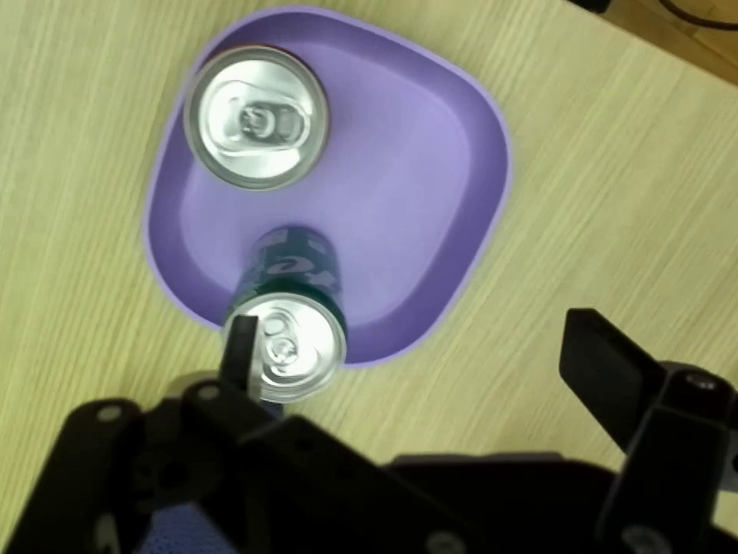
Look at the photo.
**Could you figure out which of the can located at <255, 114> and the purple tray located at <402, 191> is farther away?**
The purple tray.

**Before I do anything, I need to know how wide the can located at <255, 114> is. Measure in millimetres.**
55 mm.

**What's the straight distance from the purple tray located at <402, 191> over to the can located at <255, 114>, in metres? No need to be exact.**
0.14 m.

